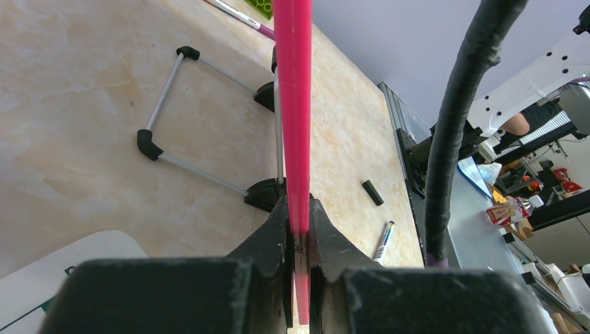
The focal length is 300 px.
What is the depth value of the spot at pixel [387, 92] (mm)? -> 840
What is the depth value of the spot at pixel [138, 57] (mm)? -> 278
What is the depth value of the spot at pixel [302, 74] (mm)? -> 63
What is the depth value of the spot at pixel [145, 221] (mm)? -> 205
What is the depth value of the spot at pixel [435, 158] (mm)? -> 99
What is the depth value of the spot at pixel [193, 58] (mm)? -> 327
